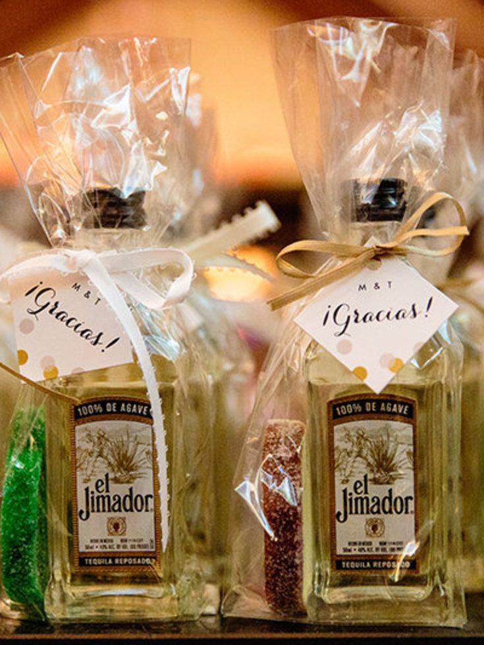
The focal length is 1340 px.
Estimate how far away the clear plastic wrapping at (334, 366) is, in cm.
36.0
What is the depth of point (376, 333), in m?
0.36
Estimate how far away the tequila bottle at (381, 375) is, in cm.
35.8
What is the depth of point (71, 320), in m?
0.36
